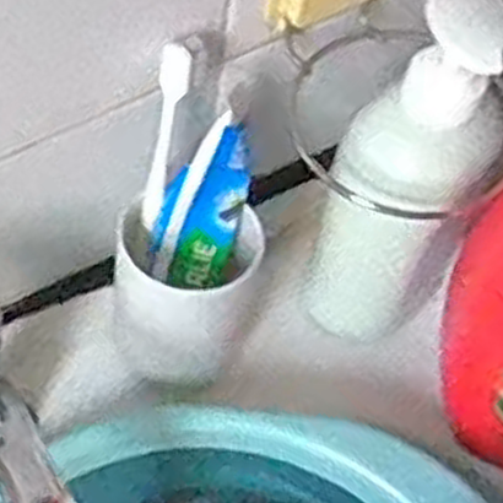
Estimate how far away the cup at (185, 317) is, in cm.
50.3
